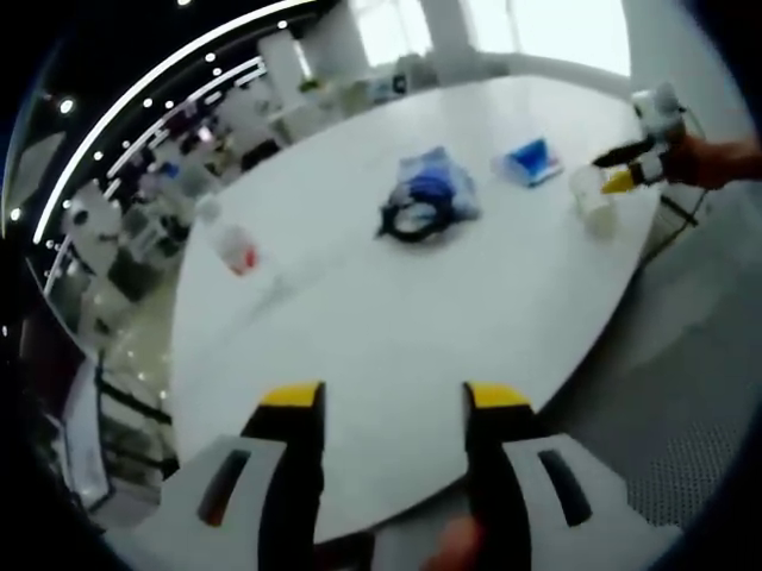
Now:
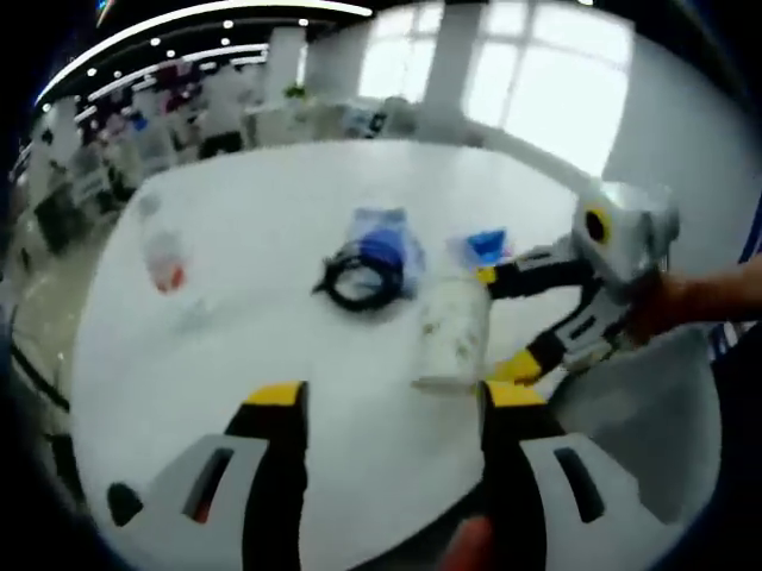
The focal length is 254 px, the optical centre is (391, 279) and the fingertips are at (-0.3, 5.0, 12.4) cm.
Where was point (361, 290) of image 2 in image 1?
[419, 222]
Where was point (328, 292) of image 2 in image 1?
[389, 233]
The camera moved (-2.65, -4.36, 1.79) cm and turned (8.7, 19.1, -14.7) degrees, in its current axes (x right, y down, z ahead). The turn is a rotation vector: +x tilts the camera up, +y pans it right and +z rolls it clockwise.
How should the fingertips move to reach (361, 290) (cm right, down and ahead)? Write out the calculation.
Same point in image 1: (419, 222)
Lens distortion: small
Without the rotation = (419, 222) rotated by (-8.7, -19.1, 14.7) degrees = (343, 259)
Shift in y = 259 - 290 = -31 px
Pixels from centre = 259 - 279 = -20 px
Depth = (focal length · move down - pixels from centre · move ahead) / shift = (254 · (-4.36) - (-20) · 1.79) / (-31) = (-1107.44 - (-35.8)) / (-31) = -1071.64 / (-31) = 34.6 cm
Right of the camera = (x - centre x) · depth / focal length = (361 - 391) · 34.6 / 254 = -4.1 cm
Down from the camera = (y - centre y) · depth / focal length = (290 - 279) · 34.6 / 254 = 1.5 cm
From the fingertips = (right, down, depth) - fingertips = (-4.1, 1.5, 34.6) - (-0.3, 5.0, 12.4) = (-3.8, -3.5, 22.2) cm
Between the fingers? no
